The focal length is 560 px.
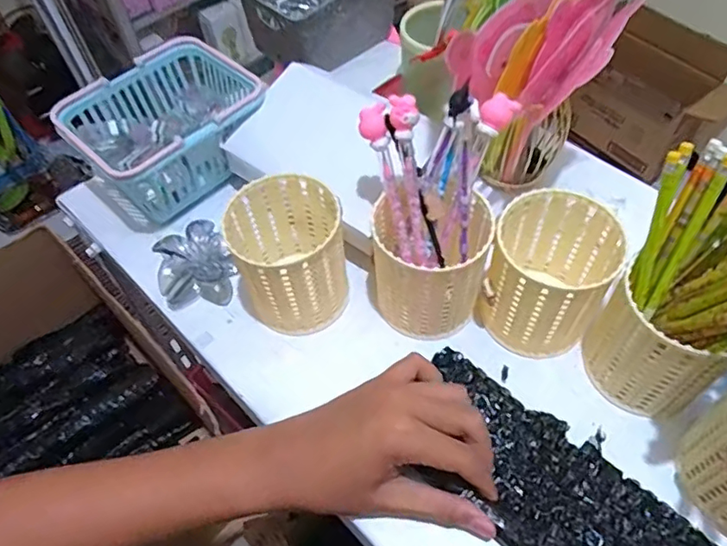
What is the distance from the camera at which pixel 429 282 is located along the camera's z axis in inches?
15.12

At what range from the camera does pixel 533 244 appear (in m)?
0.449

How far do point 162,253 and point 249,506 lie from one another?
22.4 centimetres

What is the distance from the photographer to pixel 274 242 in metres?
0.469

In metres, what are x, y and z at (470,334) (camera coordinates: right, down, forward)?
(0.086, 0.049, 0.449)

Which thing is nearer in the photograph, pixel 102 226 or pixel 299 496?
pixel 299 496

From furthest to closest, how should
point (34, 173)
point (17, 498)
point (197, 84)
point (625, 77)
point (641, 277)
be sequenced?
point (34, 173) → point (625, 77) → point (197, 84) → point (641, 277) → point (17, 498)

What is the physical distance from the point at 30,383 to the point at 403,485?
2.032 ft

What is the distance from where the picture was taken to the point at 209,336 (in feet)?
1.504

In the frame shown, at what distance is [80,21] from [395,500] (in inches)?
74.82

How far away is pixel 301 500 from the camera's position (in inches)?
13.68

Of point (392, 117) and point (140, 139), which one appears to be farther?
point (140, 139)

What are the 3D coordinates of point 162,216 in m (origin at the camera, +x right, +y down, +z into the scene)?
(-0.186, -0.052, 0.520)

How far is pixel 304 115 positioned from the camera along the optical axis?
546mm

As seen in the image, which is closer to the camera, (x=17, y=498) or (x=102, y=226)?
(x=17, y=498)

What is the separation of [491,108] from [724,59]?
1.623 m

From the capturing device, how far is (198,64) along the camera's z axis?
1.848 ft

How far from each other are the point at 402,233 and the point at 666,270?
0.572 ft

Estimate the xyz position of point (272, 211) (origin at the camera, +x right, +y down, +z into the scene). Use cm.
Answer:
(-7.2, -4.9, 44.6)

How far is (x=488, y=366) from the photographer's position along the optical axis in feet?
1.417

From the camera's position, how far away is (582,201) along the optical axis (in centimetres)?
39.8

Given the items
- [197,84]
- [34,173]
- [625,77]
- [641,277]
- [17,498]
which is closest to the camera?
[17,498]

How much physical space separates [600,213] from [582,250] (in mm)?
42
